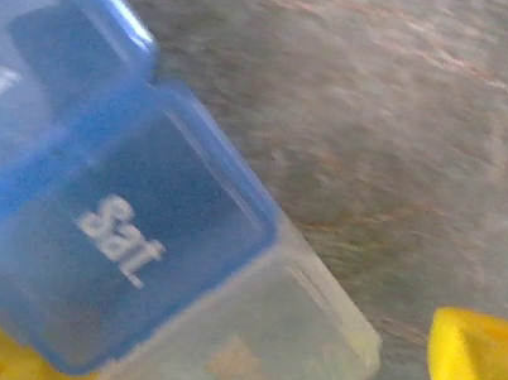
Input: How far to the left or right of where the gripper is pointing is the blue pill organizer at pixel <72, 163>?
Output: Probably 1.0in left.
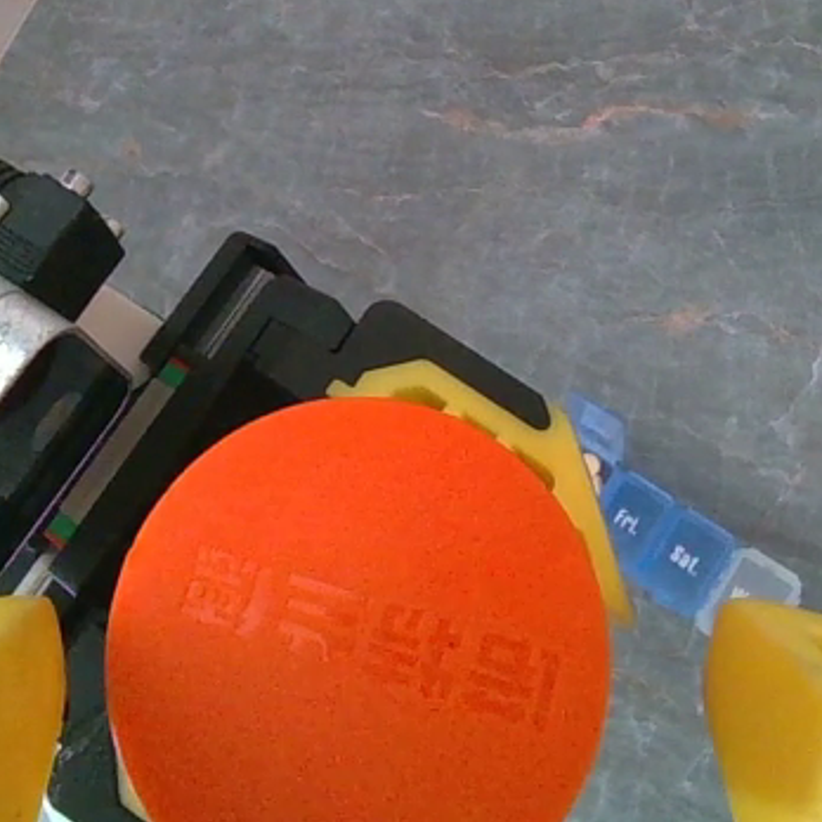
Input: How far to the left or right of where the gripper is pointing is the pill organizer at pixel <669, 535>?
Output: Probably 4.8in right.
